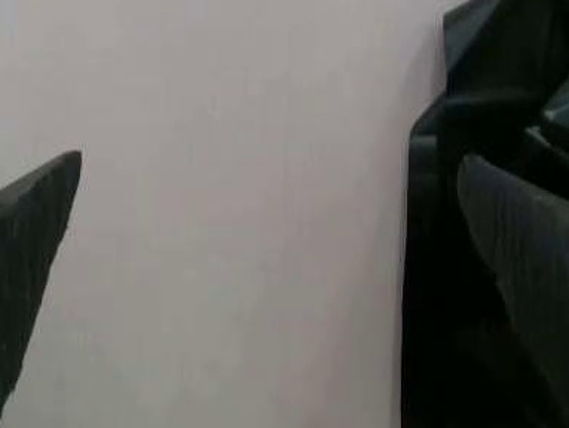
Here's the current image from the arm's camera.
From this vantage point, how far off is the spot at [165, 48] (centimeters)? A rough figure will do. The spot at [165, 48] sits about 41 cm away.
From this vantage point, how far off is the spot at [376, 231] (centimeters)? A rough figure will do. The spot at [376, 231] sits about 46 cm away.
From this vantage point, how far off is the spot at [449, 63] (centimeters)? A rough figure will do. The spot at [449, 63] sits about 40 cm away.
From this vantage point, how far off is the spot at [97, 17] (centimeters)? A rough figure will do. The spot at [97, 17] sits about 40 cm away.
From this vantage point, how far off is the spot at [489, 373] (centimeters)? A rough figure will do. The spot at [489, 373] sits about 45 cm away.
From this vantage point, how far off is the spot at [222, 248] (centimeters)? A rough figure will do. The spot at [222, 248] sits about 46 cm away.
